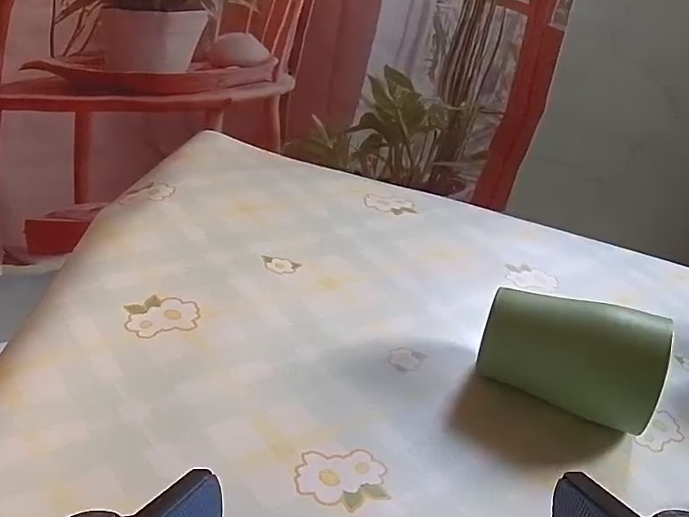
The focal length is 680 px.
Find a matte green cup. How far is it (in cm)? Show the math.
Position in the image: (596, 361)
Opposite edges: (486, 327), (664, 380)
Apparent size = √((664 - 486)² + (380 - 327)²) = 186 px
Actual size ≈ 10.2 cm
Depth = focal length · actual size / apparent size = 680 · 10.2 / 186 = 37.3 cm
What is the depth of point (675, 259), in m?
1.604
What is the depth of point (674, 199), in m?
1.516
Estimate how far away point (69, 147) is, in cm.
77.6
